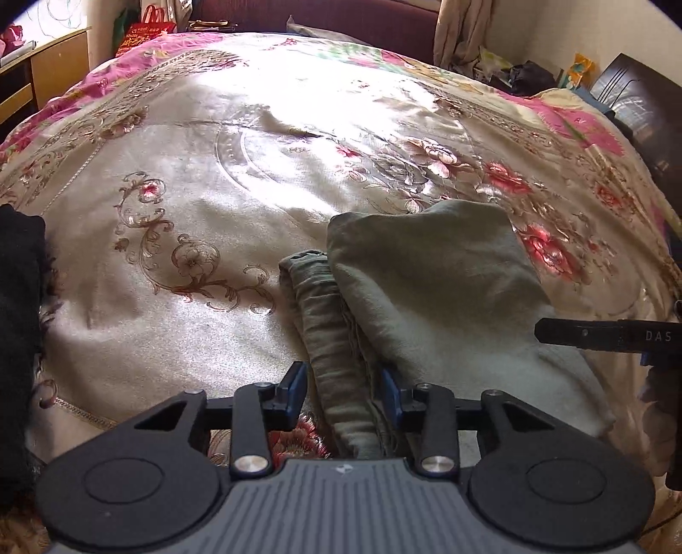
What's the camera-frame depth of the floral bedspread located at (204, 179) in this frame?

10.5 inches

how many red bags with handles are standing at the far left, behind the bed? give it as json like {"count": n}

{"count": 1}

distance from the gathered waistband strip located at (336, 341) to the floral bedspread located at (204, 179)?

8.2 inches

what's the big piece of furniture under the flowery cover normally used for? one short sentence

it's normally used for sleeping on.

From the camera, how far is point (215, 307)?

8.0 inches

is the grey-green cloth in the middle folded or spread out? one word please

folded

